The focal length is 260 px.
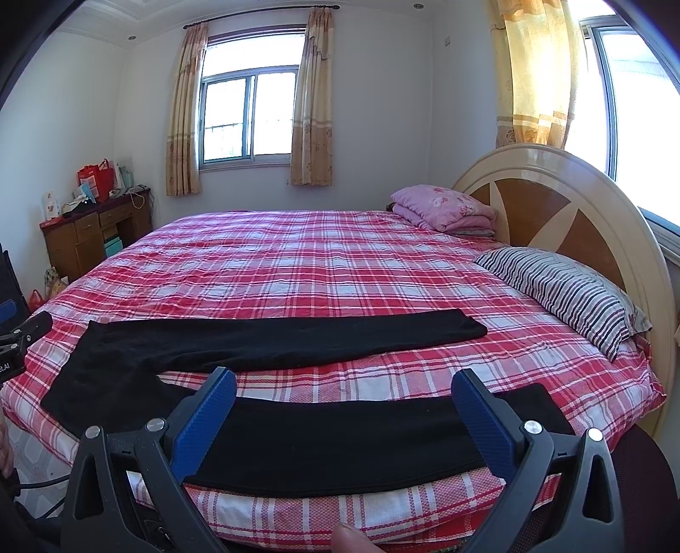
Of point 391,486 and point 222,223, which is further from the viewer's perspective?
point 222,223

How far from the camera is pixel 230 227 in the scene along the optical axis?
44.61 inches

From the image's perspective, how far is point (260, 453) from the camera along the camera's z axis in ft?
0.817

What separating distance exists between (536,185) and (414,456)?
1.230 m

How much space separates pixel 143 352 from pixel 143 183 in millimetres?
2708

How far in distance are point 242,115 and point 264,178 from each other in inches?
28.46

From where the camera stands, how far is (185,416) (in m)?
0.073

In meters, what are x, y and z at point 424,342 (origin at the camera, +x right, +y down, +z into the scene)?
(0.145, 0.088, 0.442)

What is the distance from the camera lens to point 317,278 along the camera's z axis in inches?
26.99

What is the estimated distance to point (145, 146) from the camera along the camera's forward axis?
5.996 feet

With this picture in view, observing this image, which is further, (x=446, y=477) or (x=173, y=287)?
(x=173, y=287)

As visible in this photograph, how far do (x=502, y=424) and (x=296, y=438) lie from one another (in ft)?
0.847

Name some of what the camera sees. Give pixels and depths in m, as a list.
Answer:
- striped pillow (565, 289): 0.511 m
- headboard (552, 204): 0.796 m

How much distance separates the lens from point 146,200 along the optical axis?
1.989 meters

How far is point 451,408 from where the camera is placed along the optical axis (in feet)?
0.950

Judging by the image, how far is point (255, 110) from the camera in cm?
194.3

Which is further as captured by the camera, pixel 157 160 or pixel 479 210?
pixel 157 160

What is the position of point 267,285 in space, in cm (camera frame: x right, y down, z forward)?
(-18.8, -1.8, 63.9)
